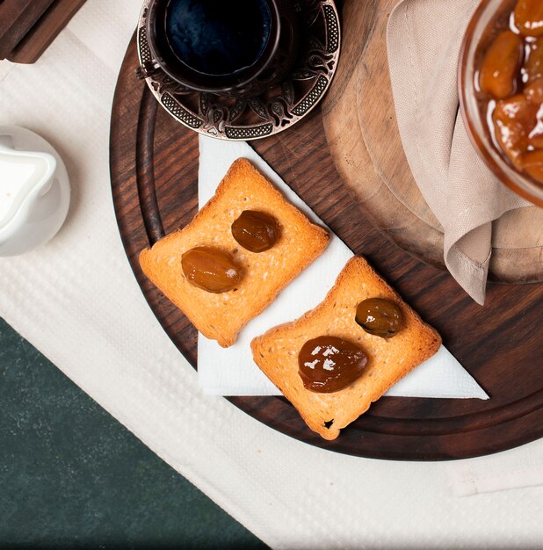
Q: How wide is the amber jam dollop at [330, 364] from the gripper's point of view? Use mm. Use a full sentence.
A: To fit around the amber jam dollop at [330, 364], the fingers should spread 31 mm.
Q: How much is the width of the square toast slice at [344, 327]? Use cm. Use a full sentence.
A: The breadth of the square toast slice at [344, 327] is about 8.6 cm.
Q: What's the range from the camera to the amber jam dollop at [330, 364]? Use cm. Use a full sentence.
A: The distance between the lens and the amber jam dollop at [330, 364] is 55.9 cm.
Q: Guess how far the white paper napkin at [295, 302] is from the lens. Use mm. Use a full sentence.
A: In camera coordinates, the white paper napkin at [295, 302] has a depth of 576 mm.
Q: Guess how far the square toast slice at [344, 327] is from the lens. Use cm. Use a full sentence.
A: From where the picture was taken, the square toast slice at [344, 327] is about 56.9 cm away.
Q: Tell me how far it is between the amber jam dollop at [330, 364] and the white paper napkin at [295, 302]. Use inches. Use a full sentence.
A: A string stretched from the amber jam dollop at [330, 364] to the white paper napkin at [295, 302] would measure 1.7 in.
